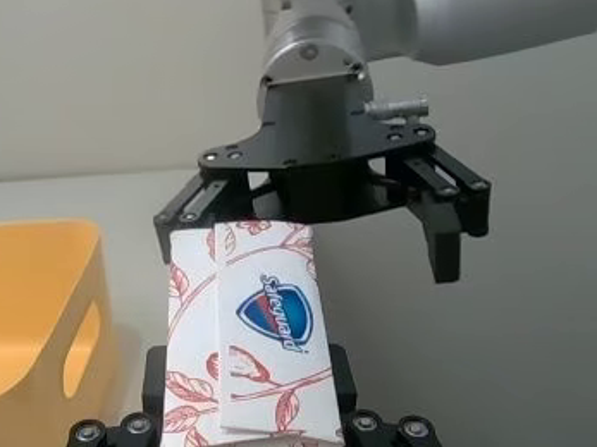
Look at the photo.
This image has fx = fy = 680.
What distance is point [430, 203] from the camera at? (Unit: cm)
Somewhere near 22.7 cm.

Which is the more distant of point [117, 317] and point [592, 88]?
Point [592, 88], it's more distant.

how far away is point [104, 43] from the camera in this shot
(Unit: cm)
I'd say 78.0 cm.

